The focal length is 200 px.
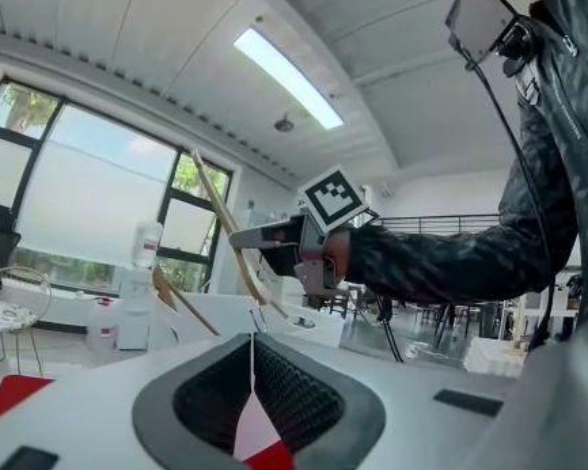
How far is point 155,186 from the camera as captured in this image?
234.8cm

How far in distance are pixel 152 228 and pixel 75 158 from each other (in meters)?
1.433

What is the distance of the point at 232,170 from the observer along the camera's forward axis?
319.3cm

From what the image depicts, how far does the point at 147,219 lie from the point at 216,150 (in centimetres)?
140.0

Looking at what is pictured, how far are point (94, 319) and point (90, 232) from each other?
110.9 cm

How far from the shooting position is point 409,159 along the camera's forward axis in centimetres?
268.1

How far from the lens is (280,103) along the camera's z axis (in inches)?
83.42

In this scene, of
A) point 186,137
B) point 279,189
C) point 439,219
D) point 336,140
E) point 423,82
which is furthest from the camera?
point 439,219

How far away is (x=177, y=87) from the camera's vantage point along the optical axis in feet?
5.876

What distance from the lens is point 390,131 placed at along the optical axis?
2343 mm

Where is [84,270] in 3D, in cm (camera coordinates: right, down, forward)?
(-246.9, 46.6, 167.7)

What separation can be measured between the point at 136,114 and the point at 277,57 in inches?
73.83

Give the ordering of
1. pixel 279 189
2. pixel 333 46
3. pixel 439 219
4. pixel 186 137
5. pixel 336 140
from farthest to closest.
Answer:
pixel 439 219 > pixel 279 189 > pixel 336 140 > pixel 186 137 > pixel 333 46

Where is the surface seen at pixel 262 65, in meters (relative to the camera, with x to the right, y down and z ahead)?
(-0.185, -1.270, 1.262)

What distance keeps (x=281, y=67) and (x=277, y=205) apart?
2586 millimetres

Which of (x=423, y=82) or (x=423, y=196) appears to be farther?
(x=423, y=196)

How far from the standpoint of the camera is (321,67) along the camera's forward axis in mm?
1589

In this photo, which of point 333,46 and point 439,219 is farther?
point 439,219

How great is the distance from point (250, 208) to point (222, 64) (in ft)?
5.975

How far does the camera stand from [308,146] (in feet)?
9.550

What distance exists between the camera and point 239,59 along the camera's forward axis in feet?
4.962

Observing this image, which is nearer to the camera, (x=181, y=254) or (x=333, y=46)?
(x=333, y=46)

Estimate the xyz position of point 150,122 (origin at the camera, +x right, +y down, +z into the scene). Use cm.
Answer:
(-174.1, -142.1, 195.6)
